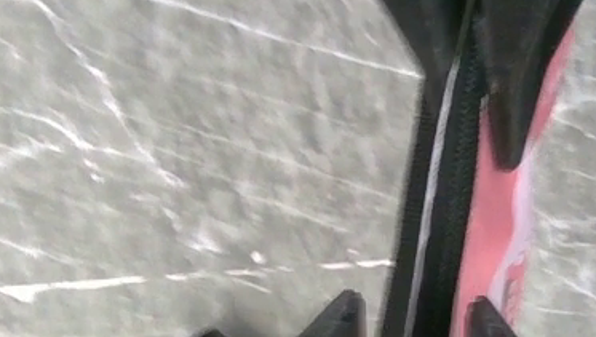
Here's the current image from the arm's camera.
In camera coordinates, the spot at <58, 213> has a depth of 496 millimeters.
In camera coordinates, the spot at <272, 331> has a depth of 446 millimeters.
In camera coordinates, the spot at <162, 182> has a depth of 478 millimeters.
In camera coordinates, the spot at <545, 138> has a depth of 412 millimeters.
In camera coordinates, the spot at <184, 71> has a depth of 483 millimeters.
